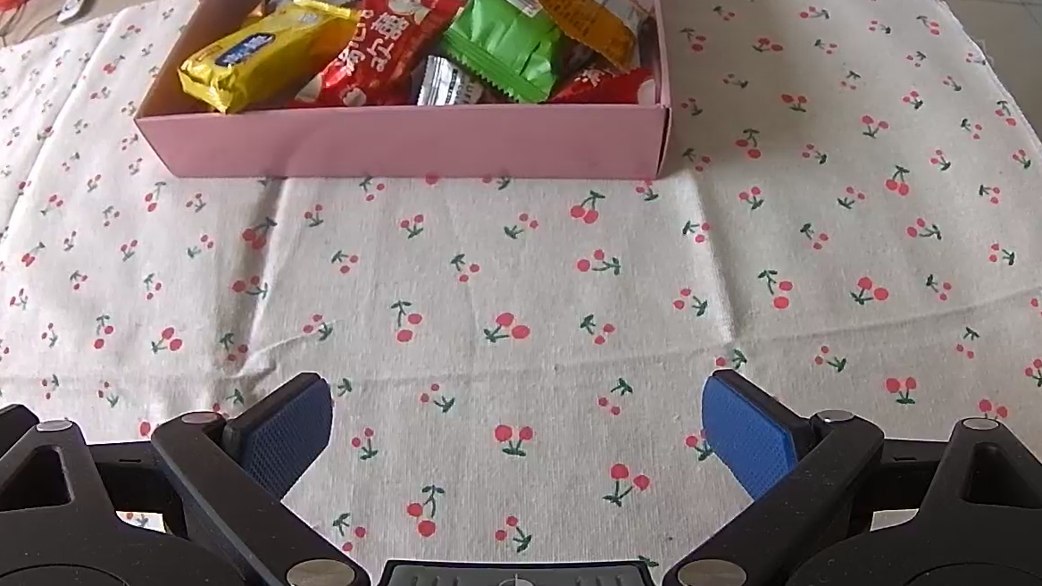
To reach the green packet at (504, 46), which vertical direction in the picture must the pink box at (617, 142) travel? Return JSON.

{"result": "up"}

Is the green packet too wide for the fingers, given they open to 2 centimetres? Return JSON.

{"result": true}

